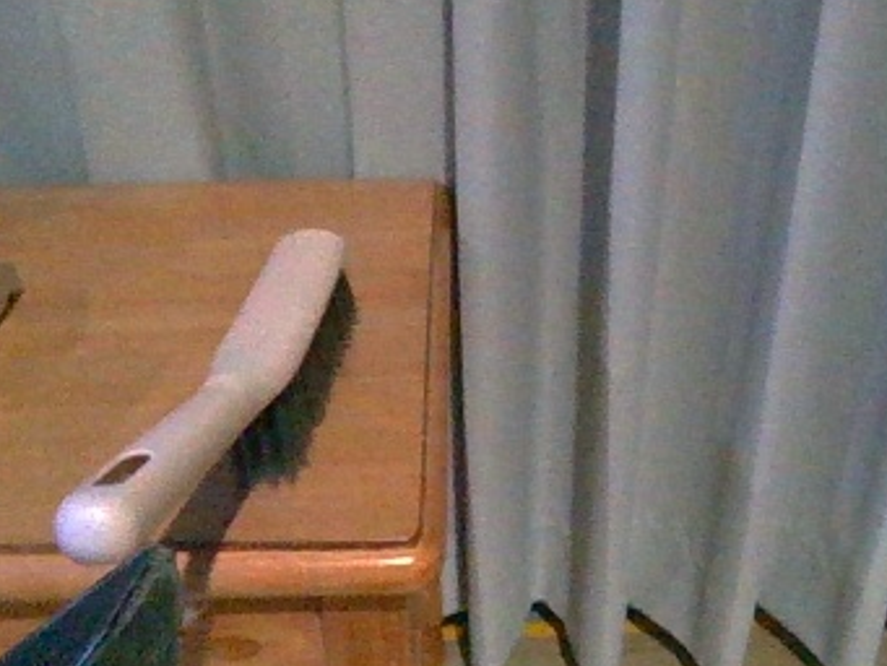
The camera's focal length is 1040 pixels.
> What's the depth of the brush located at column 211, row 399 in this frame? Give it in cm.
38.6
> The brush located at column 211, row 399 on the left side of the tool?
Yes
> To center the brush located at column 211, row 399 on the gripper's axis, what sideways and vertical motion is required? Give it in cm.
left 12.0 and down 13.8
